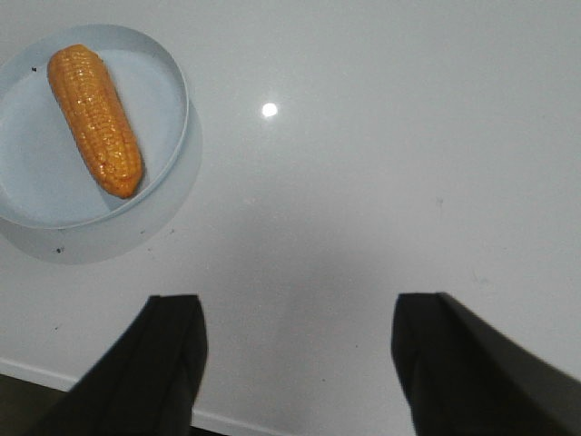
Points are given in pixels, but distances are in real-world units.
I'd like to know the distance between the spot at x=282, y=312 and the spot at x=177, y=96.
202 mm.
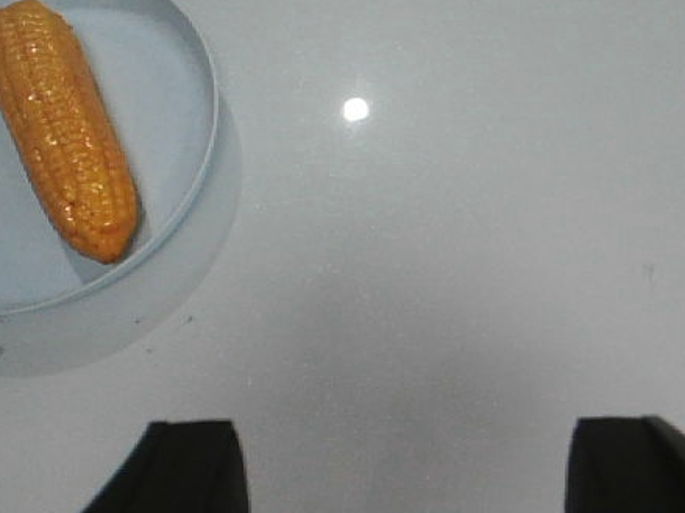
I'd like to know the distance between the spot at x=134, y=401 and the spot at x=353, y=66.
189 mm.
